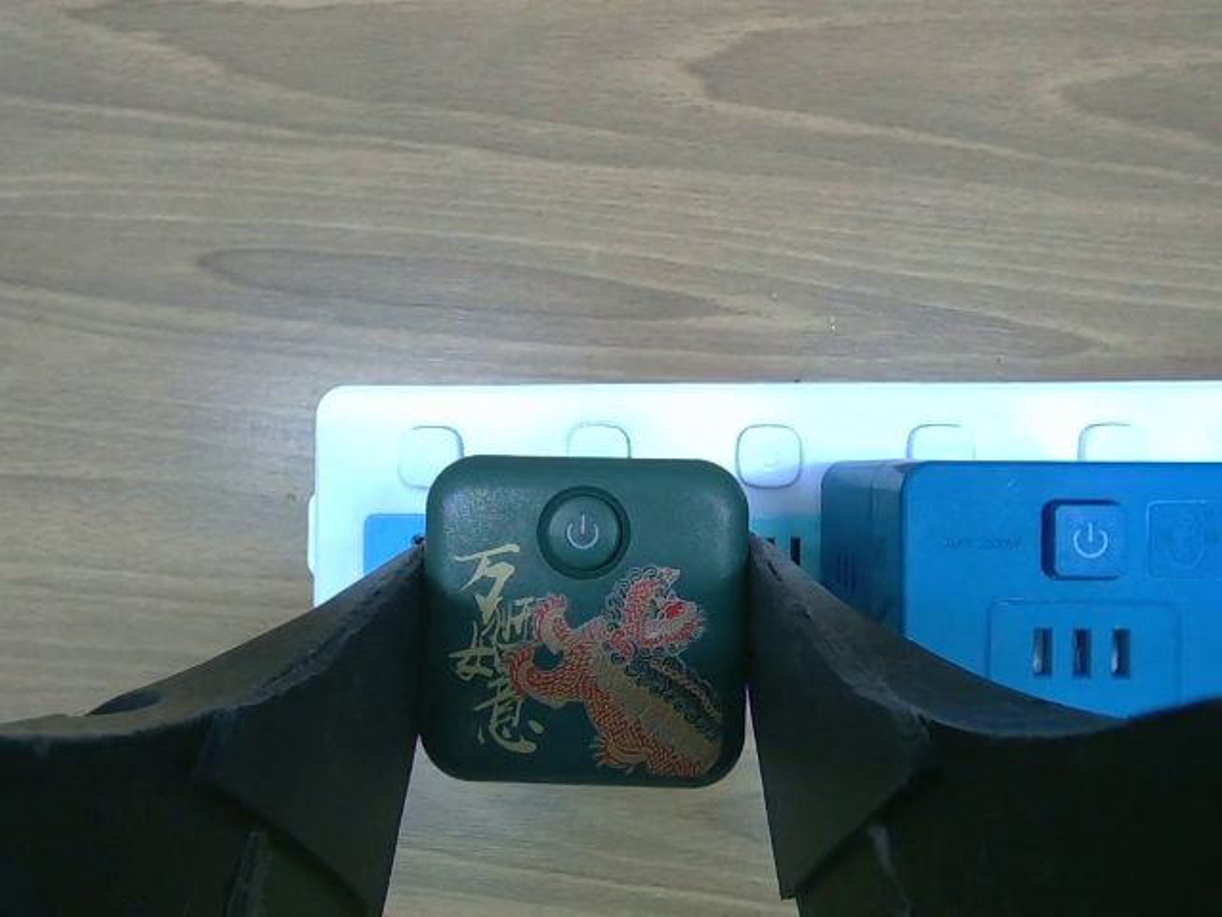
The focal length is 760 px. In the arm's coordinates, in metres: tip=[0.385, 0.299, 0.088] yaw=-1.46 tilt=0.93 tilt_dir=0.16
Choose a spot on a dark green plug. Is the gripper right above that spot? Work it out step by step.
Dark green plug: pixel (583, 618)
Going straight down, the gripper lands at: (588, 561)
Gap right in the image: about 0.002 m
Gap up in the image: about -0.008 m
Image right, in the arm's axes = (cos(yaw), sin(yaw)) = (cos(-1.46), sin(-1.46)) = (0.111, -0.994)
Image up, in the arm's axes = (-sin(yaw), cos(yaw)) = (0.994, 0.111)
Move = gap right * image right + gap up * image up = 0.002 * (0.111, -0.994) + (-0.008) * (0.994, 0.111) = (-0.008, -0.003) m
New position = tip + move = (0.385, 0.299) + (-0.008, -0.003) = (0.377, 0.296) m
Distance to move = sqrt((-0.008)^2 + (-0.003)^2) = 0.009 m
Lined up (within 0.02 m)? 0.009 < 0.02, so yes
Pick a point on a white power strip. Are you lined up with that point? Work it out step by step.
White power strip: pixel (575, 426)
Going straight down, the gripper lands at: (588, 561)
Gap right in the image: about -0.007 m
Gap up in the image: about 0.030 m
Image right, in the arm's axes = (cos(yaw), sin(yaw)) = (cos(-1.46), sin(-1.46)) = (0.111, -0.994)
Image up, in the arm's axes = (-sin(yaw), cos(yaw)) = (0.994, 0.111)
Move = gap right * image right + gap up * image up = -0.007 * (0.111, -0.994) + 0.030 * (0.994, 0.111) = (0.029, 0.010) m
New position = tip + move = (0.385, 0.299) + (0.029, 0.010) = (0.414, 0.309) m
Distance to move = sqrt(0.029^2 + 0.010^2) = 0.031 m
Lined up (within 0.02 m)? 0.031 >= 0.02, so no
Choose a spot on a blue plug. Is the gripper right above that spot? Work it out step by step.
Blue plug: pixel (1032, 581)
Going straight down, the gripper lands at: (588, 561)
Gap right in the image: about 0.075 m
Gap up in the image: about -0.002 m
Image right, in the arm's axes = (cos(yaw), sin(yaw)) = (cos(-1.46), sin(-1.46)) = (0.111, -0.994)
Image up, in the arm's axes = (-sin(yaw), cos(yaw)) = (0.994, 0.111)
Move = gap right * image right + gap up * image up = 0.075 * (0.111, -0.994) + (-0.002) * (0.994, 0.111) = (0.006, -0.075) m
New position = tip + move = (0.385, 0.299) + (0.006, -0.075) = (0.391, 0.224) m
Distance to move = sqrt(0.006^2 + (-0.075)^2) = 0.075 m
Lined up (within 0.02 m)? 0.075 >= 0.02, so no
